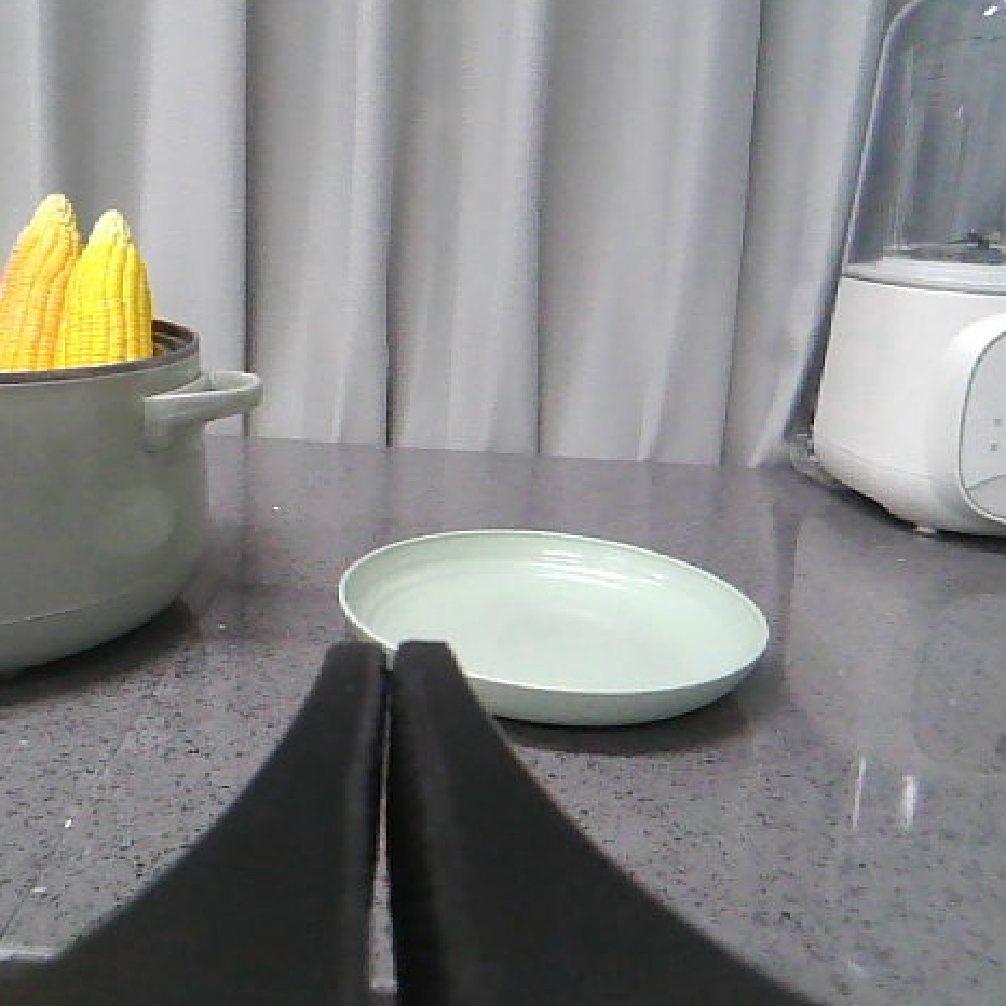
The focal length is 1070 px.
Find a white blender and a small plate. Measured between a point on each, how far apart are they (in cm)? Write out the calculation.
White blender: at (950, 381), depth ≈ 67.8 cm
Small plate: at (573, 629), depth ≈ 52.6 cm
Difference in the image plane ≈ 29.3 cm
Depth difference = 67.8 − 52.6 = 15.2 cm
Total distance = √(difference in the image plane² + depth difference²) = √(29.3² + 15.2²) = 33.0 cm
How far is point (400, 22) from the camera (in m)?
0.833
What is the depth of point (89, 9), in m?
0.855
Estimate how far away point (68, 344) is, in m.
0.527
